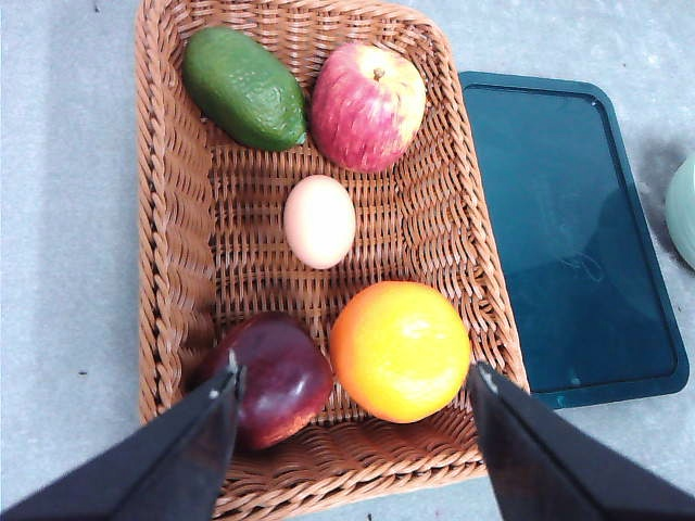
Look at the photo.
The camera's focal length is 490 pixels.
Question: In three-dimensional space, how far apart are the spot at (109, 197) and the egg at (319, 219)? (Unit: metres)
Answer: 0.134 m

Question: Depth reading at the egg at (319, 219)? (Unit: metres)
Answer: 0.288 m

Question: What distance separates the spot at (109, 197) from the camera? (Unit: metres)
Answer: 0.307 m

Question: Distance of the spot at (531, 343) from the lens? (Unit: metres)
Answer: 0.356 m

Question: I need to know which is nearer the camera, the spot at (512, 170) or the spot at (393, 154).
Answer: The spot at (393, 154)

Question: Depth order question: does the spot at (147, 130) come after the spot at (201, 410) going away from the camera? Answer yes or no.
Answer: Yes

